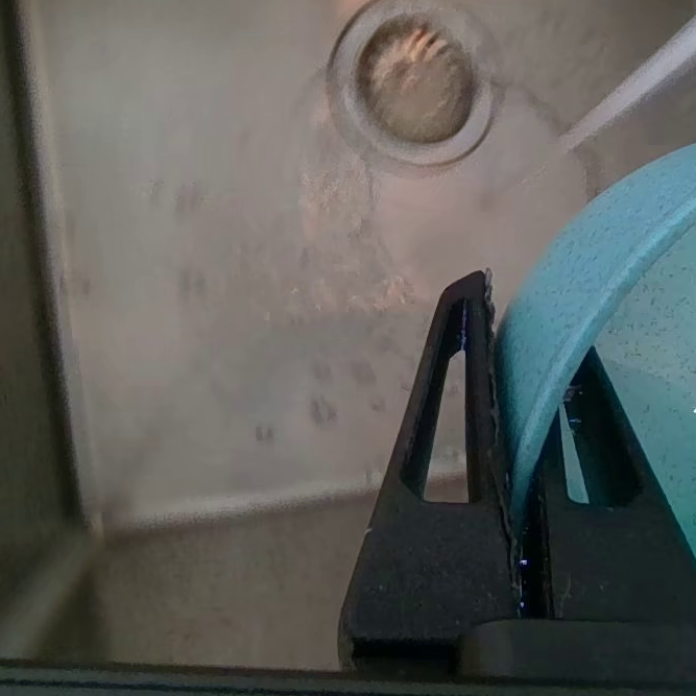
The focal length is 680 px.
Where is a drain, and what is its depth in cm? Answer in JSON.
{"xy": [410, 63], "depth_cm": 44.6}
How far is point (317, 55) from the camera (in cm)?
43.1
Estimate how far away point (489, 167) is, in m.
0.459
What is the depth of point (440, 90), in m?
0.451
